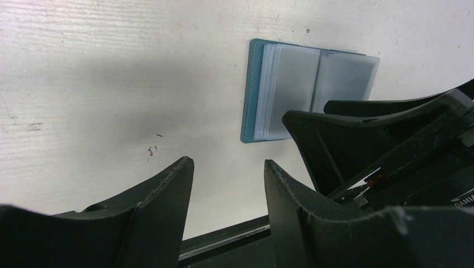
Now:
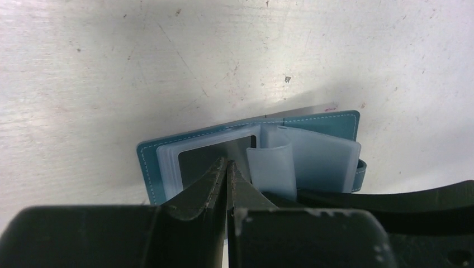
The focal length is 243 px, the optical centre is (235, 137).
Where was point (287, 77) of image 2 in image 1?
[307, 29]
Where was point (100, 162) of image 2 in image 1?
[193, 69]
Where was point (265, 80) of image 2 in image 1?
[294, 29]
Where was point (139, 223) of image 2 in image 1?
on the gripper
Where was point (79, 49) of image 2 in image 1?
out of view
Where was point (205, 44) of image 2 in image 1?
out of view
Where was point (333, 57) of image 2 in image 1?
[336, 20]
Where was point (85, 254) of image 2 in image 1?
on the gripper
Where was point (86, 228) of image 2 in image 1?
on the gripper
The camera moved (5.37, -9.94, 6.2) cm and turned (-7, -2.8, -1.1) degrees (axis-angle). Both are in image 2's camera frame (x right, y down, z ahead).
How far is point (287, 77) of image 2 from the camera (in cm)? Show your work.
Same point in image 1: (307, 29)
Lens distortion: small
Corrected for the turn = (307, 29) rotated by (7, 2.8, 1.1) degrees = (328, -9)
Shift in y = -9 − 77 = -86 px
Pixels from centre = -9 − 137 = -146 px
Depth = (focal length × move down − pixels from centre × move ahead) ÷ shift = (243 × (-9.94) − (-146) × 6.2) ÷ (-86) = (-2415.42 − (-905.2)) ÷ (-86) = -1510.22 ÷ (-86) = 17.6 cm
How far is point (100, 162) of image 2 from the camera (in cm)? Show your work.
Same point in image 1: (193, 69)
Lens distortion: small
Corrected for the turn = (193, 69) rotated by (7, 2.8, 1.1) degrees = (205, 36)
Shift in y = 36 − 162 = -126 px
Pixels from centre = 36 − 137 = -101 px
Depth = (focal length × move down − pixels from centre × move ahead) ÷ shift = (243 × (-9.94) − (-101) × 6.2) ÷ (-126) = (-2415.42 − (-626.2)) ÷ (-126) = -1789.22 ÷ (-126) = 14.2 cm
